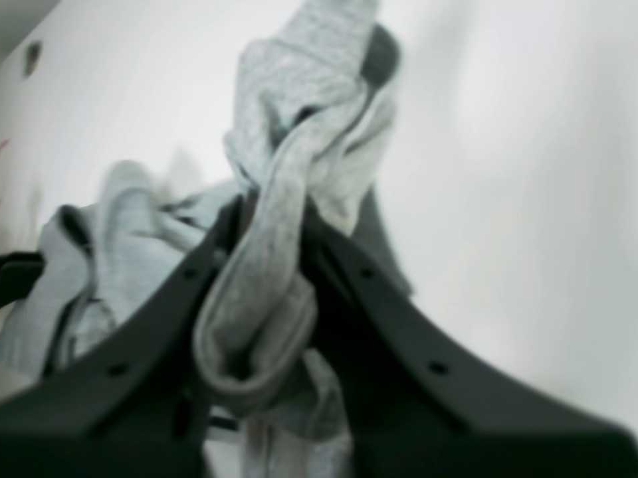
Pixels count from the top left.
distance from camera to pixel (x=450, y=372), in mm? about 60 mm
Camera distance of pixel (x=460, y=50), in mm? about 196 mm
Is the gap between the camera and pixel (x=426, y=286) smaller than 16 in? yep
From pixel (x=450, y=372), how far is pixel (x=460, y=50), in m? about 0.188 m
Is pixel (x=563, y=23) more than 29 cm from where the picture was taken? nope
